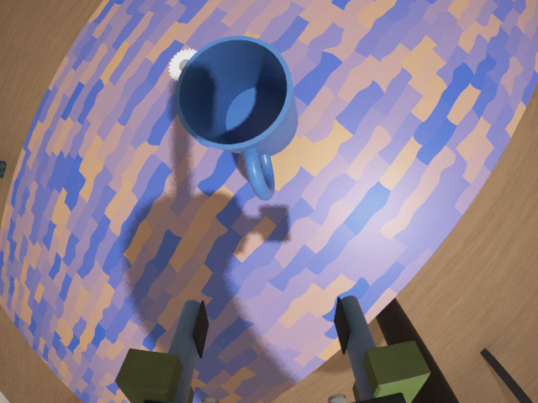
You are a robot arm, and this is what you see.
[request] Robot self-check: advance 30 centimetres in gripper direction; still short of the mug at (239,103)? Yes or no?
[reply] No.
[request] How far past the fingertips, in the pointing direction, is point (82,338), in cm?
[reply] 14.0 centimetres.
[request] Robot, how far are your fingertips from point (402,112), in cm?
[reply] 22.6 centimetres.
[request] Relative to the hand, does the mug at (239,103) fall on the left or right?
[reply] Left.
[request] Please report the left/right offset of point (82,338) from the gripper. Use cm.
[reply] Left by 30.0 centimetres.
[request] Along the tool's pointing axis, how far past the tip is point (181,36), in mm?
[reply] 217 millimetres.
